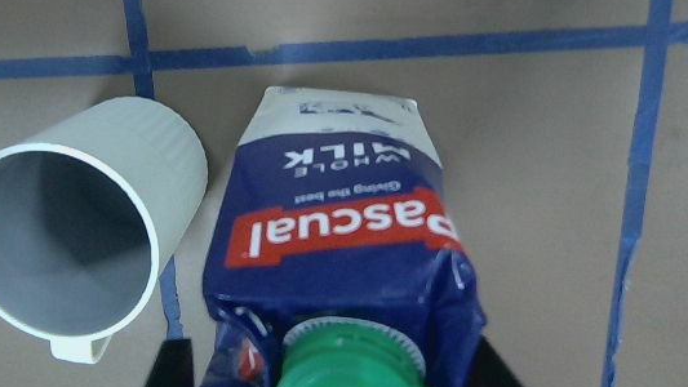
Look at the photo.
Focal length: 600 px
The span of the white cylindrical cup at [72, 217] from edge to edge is 7 cm.
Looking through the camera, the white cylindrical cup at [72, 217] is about 30 cm away.
